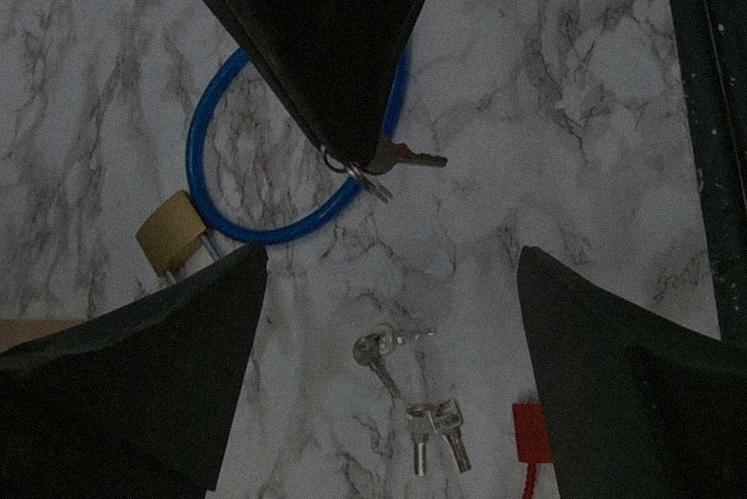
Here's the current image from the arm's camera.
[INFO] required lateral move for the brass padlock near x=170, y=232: Left.
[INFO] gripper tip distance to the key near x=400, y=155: 32 millimeters.
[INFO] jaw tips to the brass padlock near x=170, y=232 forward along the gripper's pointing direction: 150 millimeters.
